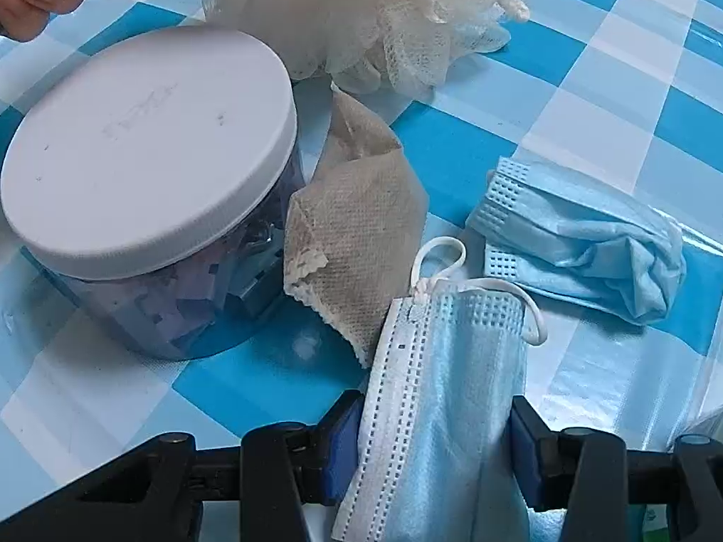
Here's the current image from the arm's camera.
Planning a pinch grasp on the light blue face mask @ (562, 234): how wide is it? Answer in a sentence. The width across the light blue face mask @ (562, 234) works out to 4.5 cm.
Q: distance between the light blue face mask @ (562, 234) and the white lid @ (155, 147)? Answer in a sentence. The direct distance between the light blue face mask @ (562, 234) and the white lid @ (155, 147) works out to 13.3 cm.
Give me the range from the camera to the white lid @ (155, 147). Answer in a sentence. The estimated depth of the white lid @ (155, 147) from the camera is 12.6 cm.
